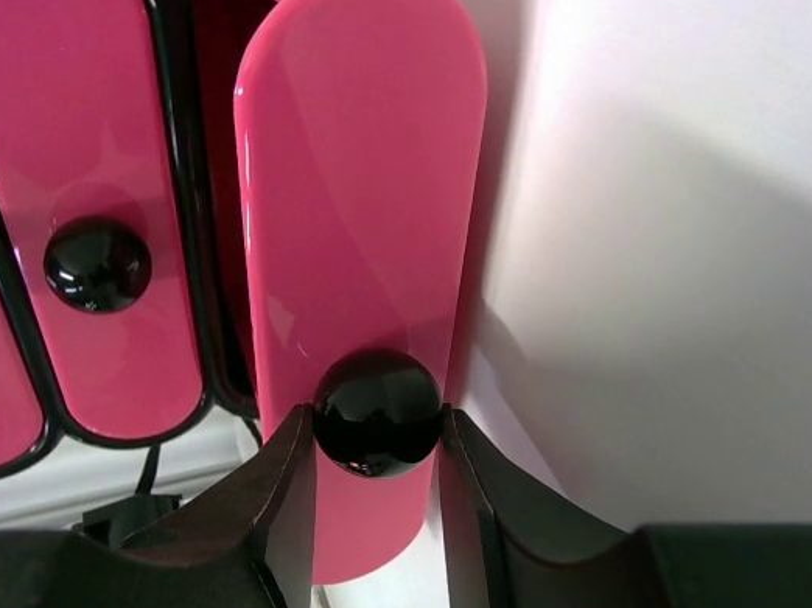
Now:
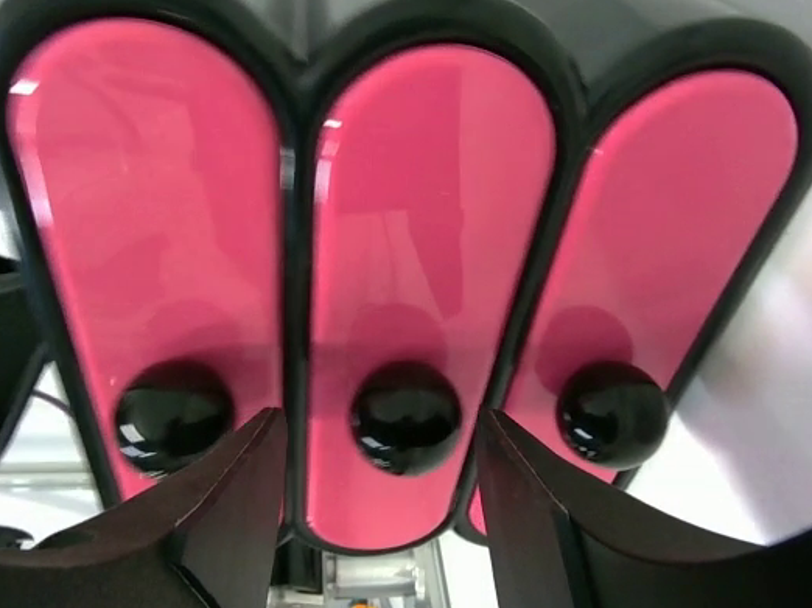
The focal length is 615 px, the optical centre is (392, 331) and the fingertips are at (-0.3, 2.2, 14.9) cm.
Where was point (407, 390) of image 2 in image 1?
[89, 235]
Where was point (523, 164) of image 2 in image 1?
[110, 2]
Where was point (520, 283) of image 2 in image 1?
[165, 124]
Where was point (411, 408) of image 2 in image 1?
[96, 251]
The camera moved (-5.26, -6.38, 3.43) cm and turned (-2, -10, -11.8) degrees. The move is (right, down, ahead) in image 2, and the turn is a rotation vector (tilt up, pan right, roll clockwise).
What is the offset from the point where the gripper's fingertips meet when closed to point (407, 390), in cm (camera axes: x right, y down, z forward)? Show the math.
Match in image 1: (89, 235)
Lens distortion: small
With the camera's turn undone = (89, 235) rotated by (2, 10, 11.8) degrees = (237, 174)
Disparity in y = 174 - 390 = -216 px
Pixels from centre = 174 - 331 = -157 px
Depth = (focal length × move down - pixels from centre × move ahead) / disparity = (615 × (-6.38) - (-157) × 3.43) / (-216) = (-3923.7 - (-538.51)) / (-216) = -3385.19 / (-216) = 15.7 cm
Right of the camera = (x - centre x) × depth / focal length = (407 - 392) × 15.7 / 615 = 0.4 cm
Down from the camera = (y - centre y) × depth / focal length = (390 - 331) × 15.7 / 615 = 1.5 cm
From the fingertips = (right, down, depth) - fingertips = (0.4, 1.5, 15.7) - (-0.3, 2.2, 14.9) = (0.7, -0.7, 0.8) cm
Between the fingers? maybe
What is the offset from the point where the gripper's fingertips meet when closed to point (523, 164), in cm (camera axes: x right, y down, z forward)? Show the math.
Match in image 1: (110, 2)
Lens distortion: small
With the camera's turn undone = (110, 2) rotated by (2, 10, 11.8) degrees = (298, -47)
Disparity in x = 298 - 523 = -225 px
Pixels from centre = 298 - 392 = -94 px
Depth = (focal length × move right - pixels from centre × move ahead) / disparity = (615 × (-5.26) - (-94) × 3.43) / (-225) = (-3234.9 - (-322.42)) / (-225) = -2912.48 / (-225) = 12.9 cm
Right of the camera = (x - centre x) × depth / focal length = (523 - 392) × 12.9 / 615 = 2.7 cm
Down from the camera = (y - centre y) × depth / focal length = (164 - 331) × 12.9 / 615 = -3.5 cm
From the fingertips = (right, down, depth) - fingertips = (2.7, -3.5, 12.9) - (-0.3, 2.2, 14.9) = (3.0, -5.7, -2.0) cm
Between the fingers? no
